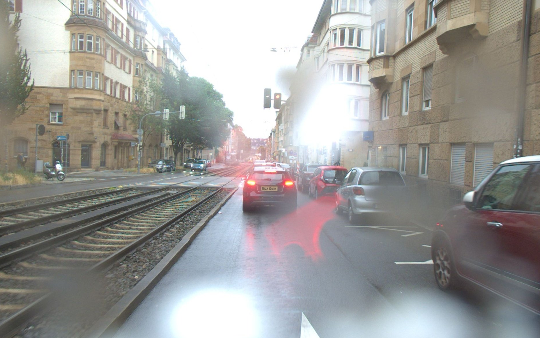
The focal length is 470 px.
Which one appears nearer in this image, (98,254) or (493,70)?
(98,254)

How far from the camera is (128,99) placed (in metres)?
56.0

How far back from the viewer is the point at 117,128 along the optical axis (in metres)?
52.0

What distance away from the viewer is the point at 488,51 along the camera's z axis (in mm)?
14530

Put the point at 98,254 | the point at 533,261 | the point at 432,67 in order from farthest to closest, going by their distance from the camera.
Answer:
the point at 432,67 → the point at 98,254 → the point at 533,261

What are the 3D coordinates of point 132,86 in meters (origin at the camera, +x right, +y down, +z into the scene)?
(-16.94, -9.59, 57.44)

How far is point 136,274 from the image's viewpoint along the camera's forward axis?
20.0ft

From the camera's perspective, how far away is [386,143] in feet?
84.8

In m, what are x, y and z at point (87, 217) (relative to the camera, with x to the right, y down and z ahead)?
(-4.51, 1.14, 11.60)

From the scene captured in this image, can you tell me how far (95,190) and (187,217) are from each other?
9485mm

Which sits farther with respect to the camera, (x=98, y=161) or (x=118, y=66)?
(x=118, y=66)

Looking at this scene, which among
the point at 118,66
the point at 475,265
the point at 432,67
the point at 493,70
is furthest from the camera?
the point at 118,66

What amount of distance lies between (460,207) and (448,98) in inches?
512

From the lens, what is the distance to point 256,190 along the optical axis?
576 inches

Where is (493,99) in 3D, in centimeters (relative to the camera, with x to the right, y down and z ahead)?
(678, -201, 1409)

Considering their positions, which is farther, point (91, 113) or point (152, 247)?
point (91, 113)

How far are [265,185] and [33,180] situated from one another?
14924 millimetres

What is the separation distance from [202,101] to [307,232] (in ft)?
194

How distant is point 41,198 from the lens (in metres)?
16.0

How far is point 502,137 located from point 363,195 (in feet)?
15.1

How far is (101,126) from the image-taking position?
46908mm

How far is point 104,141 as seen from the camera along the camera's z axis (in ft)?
157

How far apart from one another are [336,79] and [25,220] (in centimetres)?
3666
